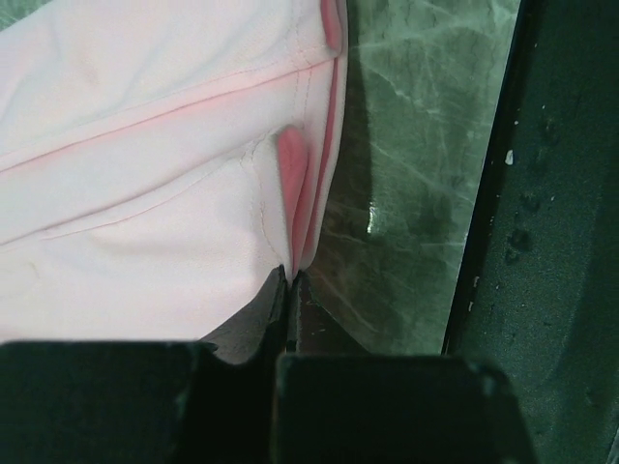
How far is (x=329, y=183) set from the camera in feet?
0.562

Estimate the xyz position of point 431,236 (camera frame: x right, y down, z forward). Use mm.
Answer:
(54, 1, 165)

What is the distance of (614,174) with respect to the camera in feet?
0.449

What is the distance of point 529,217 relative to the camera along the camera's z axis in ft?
0.490

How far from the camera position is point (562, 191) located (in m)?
0.144

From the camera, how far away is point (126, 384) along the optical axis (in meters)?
0.032

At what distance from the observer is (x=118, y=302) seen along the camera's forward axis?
236 millimetres

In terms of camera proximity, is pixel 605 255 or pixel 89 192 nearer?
pixel 605 255

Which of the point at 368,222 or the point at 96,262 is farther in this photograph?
the point at 96,262

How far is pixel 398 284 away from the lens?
0.569ft

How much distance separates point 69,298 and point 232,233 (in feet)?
0.465

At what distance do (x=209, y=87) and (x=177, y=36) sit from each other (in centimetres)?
3.4

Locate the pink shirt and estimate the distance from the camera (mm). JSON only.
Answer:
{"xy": [146, 193], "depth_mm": 216}

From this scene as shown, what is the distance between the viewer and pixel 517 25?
0.470 feet

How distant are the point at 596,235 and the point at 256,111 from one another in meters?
0.154

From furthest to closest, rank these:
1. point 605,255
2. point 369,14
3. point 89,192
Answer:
point 89,192 → point 369,14 → point 605,255

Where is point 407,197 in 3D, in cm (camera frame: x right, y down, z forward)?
(4.4, -1.6, 16.7)

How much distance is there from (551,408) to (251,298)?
0.464ft
